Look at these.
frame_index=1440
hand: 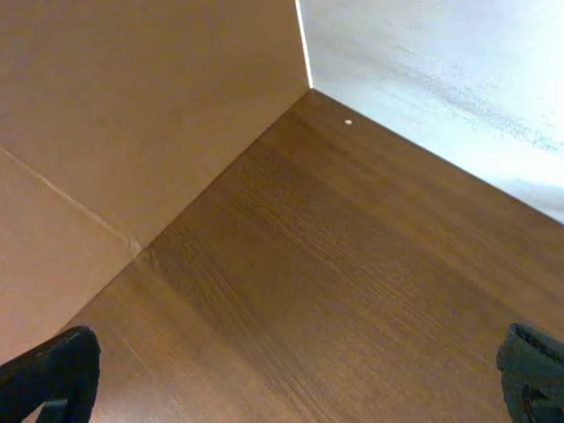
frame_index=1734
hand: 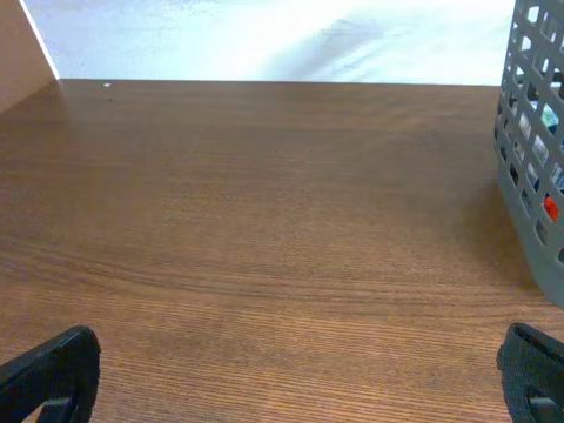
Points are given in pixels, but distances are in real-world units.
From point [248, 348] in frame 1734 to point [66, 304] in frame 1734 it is 15.3 cm.
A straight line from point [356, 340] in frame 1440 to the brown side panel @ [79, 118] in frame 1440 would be 42.5 cm long.
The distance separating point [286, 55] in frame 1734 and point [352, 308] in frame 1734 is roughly 44.4 cm.
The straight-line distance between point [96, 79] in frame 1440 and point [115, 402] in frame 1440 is 41.1 cm.
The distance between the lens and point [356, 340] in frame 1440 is 49.6 cm.
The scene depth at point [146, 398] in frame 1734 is 24.5 cm.
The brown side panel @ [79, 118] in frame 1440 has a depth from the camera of 43.9 cm.
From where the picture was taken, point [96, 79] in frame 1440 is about 43.0 cm away.
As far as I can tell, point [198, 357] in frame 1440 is 53.0 cm from the camera.
